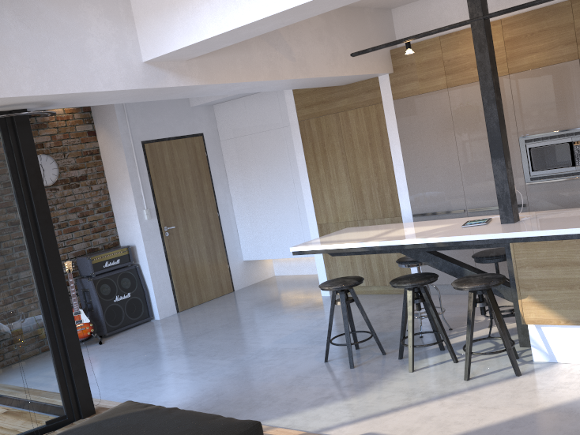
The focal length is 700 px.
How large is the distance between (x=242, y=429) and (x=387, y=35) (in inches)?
189

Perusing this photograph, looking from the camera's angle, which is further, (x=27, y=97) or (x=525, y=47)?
(x=525, y=47)

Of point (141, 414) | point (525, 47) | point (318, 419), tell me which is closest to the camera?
point (141, 414)

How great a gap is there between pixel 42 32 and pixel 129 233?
180 inches

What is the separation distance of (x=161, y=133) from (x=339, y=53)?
125 inches

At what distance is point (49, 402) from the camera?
4.55 m

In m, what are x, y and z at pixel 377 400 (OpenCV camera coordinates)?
(0.57, 1.19, 4.51)

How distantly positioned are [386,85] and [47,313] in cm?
398

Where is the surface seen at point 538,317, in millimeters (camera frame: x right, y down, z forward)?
(1611, 651, 4509)

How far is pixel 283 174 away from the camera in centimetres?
875

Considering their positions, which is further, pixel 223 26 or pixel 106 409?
pixel 106 409

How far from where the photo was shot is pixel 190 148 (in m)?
8.95

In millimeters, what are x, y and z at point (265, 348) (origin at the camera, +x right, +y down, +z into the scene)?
(-222, 1173, 6246)

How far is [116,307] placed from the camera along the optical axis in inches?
317

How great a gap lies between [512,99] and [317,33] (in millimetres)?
1804

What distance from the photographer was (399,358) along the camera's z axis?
5.24 m

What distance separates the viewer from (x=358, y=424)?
419cm

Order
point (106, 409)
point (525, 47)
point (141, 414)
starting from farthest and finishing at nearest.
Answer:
point (525, 47)
point (106, 409)
point (141, 414)

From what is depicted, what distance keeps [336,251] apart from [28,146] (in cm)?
237

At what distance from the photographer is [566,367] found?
446cm

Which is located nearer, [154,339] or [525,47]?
[525,47]

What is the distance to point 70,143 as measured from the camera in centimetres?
821

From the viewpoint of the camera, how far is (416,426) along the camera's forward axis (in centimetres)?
400
